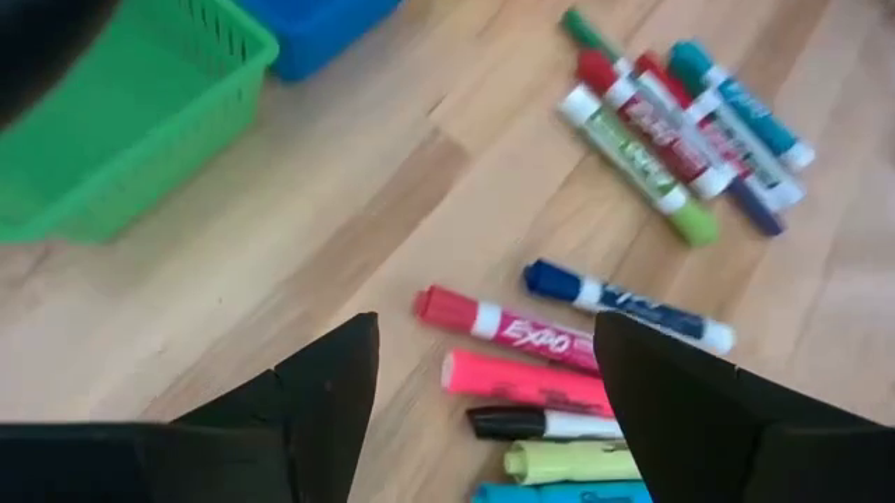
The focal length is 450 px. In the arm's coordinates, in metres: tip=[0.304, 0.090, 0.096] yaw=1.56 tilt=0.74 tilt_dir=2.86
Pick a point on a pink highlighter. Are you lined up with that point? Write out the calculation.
Pink highlighter: at (483, 376)
Spot straight below the gripper: (417, 378)
Gap right in the picture ≈ 0.027 m
Gap up in the picture ≈ 0.000 m
Picture right, in the arm's axes = (cos(yaw), sin(yaw)) = (cos(1.56), sin(1.56)) = (0.011, 1.000)
Picture up, in the arm's axes = (-sin(yaw), cos(yaw)) = (-1.000, 0.011)
Move = gap right * picture right + gap up * picture up = 0.027 * (0.011, 1.000) + 0.000 * (-1.000, 0.011) = (0.000, 0.027) m
New position = tip + move = (0.304, 0.090) + (0.000, 0.027) = (0.304, 0.117) m
Distance to move = sqrt(0.000^2 + 0.027^2) = 0.027 m
Lined up (within 0.02 m)? 0.027 >= 0.02, so no
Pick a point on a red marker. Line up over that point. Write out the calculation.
Red marker: at (678, 151)
Spot straight below the gripper: (417, 378)
Gap right in the picture ≈ 0.155 m
Gap up in the picture ≈ 0.137 m
Picture right, in the arm's axes = (cos(yaw), sin(yaw)) = (cos(1.56), sin(1.56)) = (0.011, 1.000)
Picture up, in the arm's axes = (-sin(yaw), cos(yaw)) = (-1.000, 0.011)
Move = gap right * picture right + gap up * picture up = 0.155 * (0.011, 1.000) + 0.137 * (-1.000, 0.011) = (-0.135, 0.157) m
New position = tip + move = (0.304, 0.090) + (-0.135, 0.157) = (0.169, 0.247) m
Distance to move = sqrt((-0.135)^2 + 0.157^2) = 0.207 m
Lined up already (within 0.02 m)? 0.207 >= 0.02, so no
